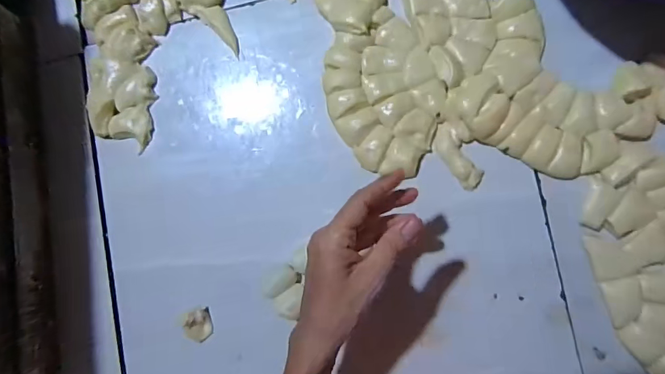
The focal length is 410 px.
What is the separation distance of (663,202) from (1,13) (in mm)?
747

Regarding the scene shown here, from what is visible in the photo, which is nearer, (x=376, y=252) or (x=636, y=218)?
(x=376, y=252)

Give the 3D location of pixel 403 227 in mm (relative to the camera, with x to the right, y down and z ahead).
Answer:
(55, 31, 321)

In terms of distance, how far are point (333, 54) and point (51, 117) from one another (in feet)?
1.226

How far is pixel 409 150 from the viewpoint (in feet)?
1.463

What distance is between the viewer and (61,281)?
20.17 inches

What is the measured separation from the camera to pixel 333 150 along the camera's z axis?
461 mm

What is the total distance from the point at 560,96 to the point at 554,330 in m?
0.243

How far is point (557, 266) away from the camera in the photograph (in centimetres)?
43.8

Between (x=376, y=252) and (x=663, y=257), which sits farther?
(x=663, y=257)

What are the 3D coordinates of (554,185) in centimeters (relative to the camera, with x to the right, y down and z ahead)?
(23.3, -0.2, 43.7)

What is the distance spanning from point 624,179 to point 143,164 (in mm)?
527

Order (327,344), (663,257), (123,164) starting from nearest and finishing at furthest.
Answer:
(327,344), (663,257), (123,164)

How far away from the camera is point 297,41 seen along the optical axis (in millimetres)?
474

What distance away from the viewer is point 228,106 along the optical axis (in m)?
0.482

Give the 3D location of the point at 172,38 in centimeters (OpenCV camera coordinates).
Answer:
(-19.7, -18.3, 49.4)

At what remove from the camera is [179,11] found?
491 millimetres

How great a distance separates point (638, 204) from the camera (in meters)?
0.419

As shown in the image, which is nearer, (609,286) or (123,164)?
(609,286)

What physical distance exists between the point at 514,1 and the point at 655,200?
24.8 centimetres

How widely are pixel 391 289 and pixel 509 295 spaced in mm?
123

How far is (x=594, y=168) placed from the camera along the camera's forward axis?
428 mm

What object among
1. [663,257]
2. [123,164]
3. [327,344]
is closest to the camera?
[327,344]
